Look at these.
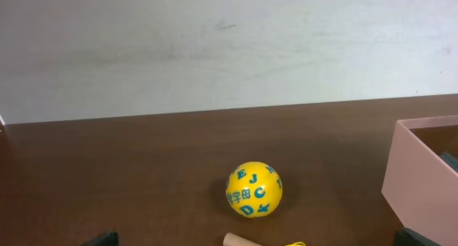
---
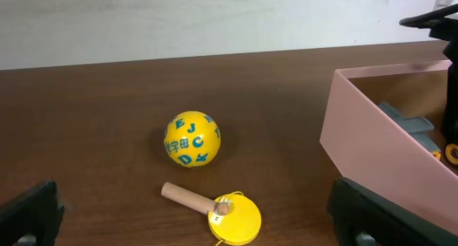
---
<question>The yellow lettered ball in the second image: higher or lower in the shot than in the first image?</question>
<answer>Higher</answer>
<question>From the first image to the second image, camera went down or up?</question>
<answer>Down</answer>
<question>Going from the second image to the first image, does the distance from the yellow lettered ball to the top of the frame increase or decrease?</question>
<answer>Increase</answer>
